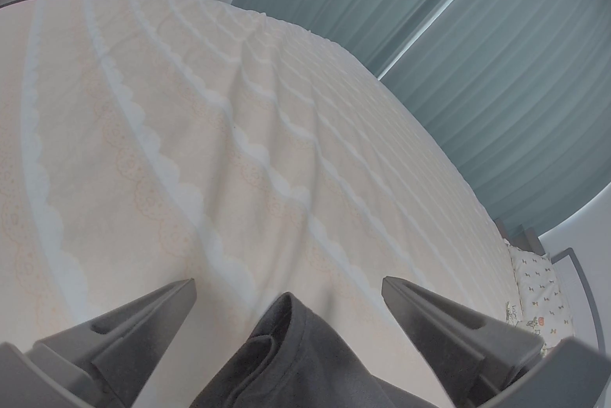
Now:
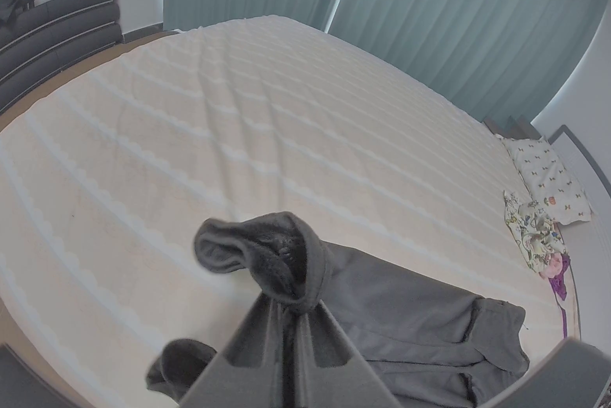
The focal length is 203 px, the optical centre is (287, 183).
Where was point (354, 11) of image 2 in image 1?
[410, 72]
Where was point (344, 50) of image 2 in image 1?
[393, 102]
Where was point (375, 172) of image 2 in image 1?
[416, 247]
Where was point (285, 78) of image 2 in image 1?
[337, 96]
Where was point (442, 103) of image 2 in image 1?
[468, 191]
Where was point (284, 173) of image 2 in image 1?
[312, 208]
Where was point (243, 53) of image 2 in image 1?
[299, 54]
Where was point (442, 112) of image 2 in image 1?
[468, 200]
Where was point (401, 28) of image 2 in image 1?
[449, 105]
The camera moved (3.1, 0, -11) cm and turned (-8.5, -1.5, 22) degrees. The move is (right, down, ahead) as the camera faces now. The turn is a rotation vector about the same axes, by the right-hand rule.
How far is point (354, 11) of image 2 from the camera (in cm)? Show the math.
Match in image 1: (410, 72)
Lens distortion: too large to triangulate
Estimated depth ≈ 107.3 cm
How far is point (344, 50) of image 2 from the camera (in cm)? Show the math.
Match in image 1: (393, 102)
Lens distortion: too large to triangulate
Estimated depth ≈ 82.0 cm
